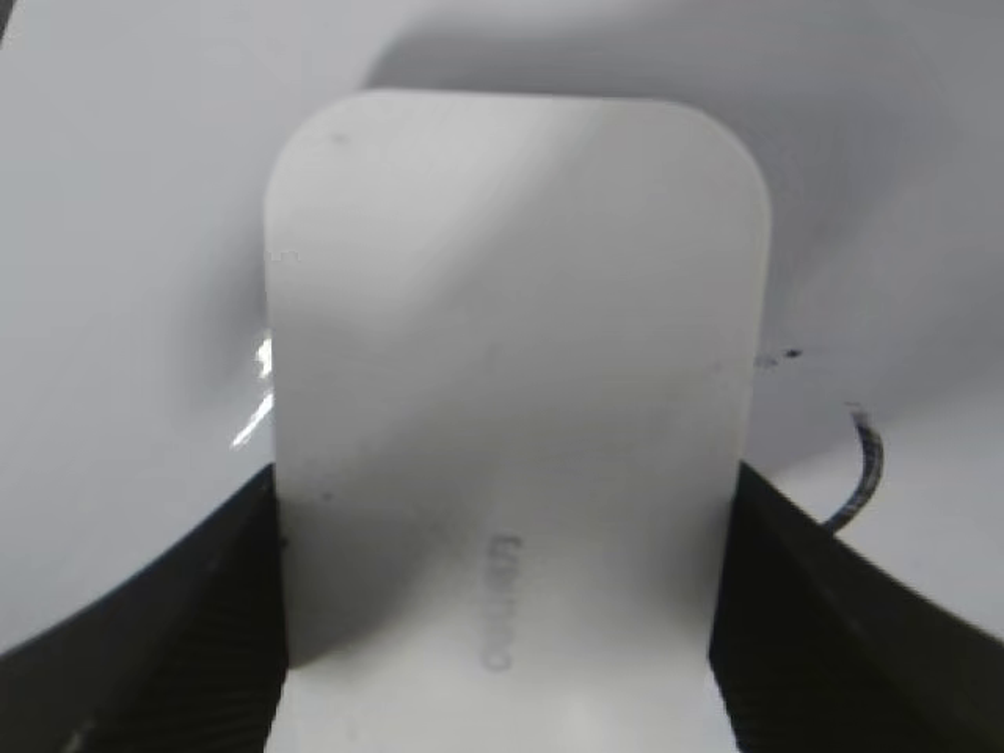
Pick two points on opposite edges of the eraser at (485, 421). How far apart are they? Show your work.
Physical size ≈ 6.2 cm
Opposite edges: (276, 421), (745, 421)
Size in the image = 745 - 276 = 469 px
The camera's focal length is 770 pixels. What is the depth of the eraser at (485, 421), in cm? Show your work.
Distance from the camera = focal length · physical size / size in the image = 770 · 6.2 / 469 = 10.2 cm
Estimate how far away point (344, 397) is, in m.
0.101
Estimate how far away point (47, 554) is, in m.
0.167
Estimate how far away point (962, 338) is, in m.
0.134
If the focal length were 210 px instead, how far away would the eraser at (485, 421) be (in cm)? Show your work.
Distance from the camera = focal length · physical size / size in the image = 210 · 6.2 / 469 = 2.8 cm
